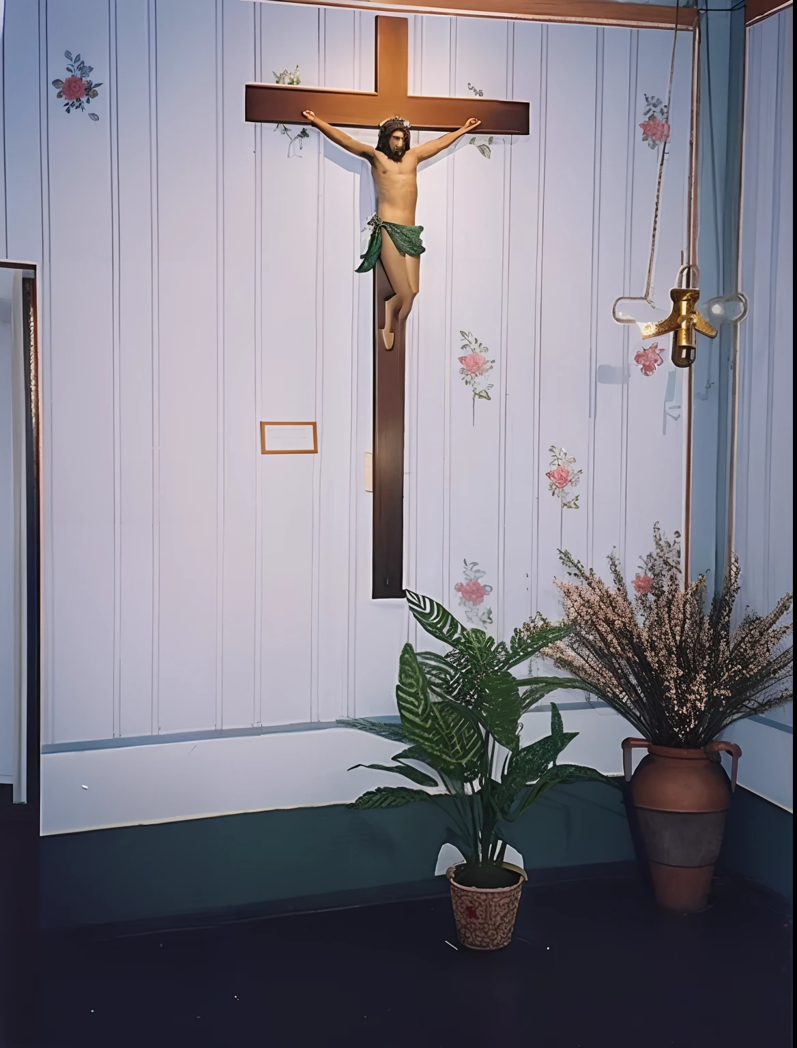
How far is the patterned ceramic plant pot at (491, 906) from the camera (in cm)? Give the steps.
Opposite edges: (503, 863), (503, 947)
True size ≈ 20.1 cm
Apparent size = 947 - 863 = 84 px
Focal length ≈ 950 px
Distance from the camera = focal length × true size / apparent size = 950 × 20.1 / 84 = 227.3 cm
